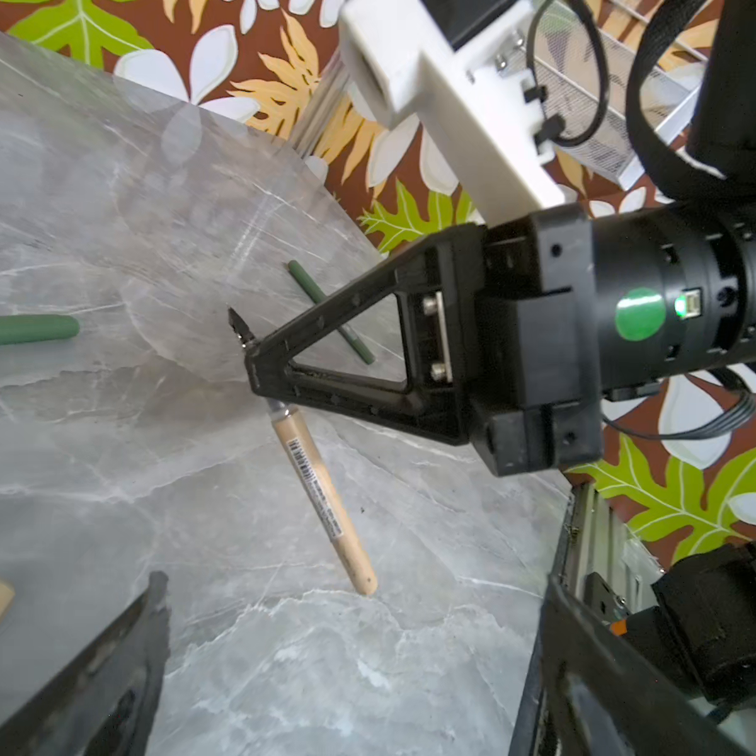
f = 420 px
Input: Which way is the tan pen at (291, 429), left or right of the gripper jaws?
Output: left
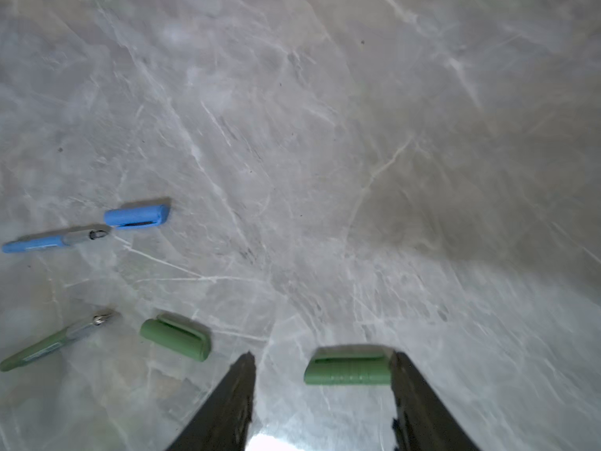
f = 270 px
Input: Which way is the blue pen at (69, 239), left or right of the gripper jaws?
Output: left
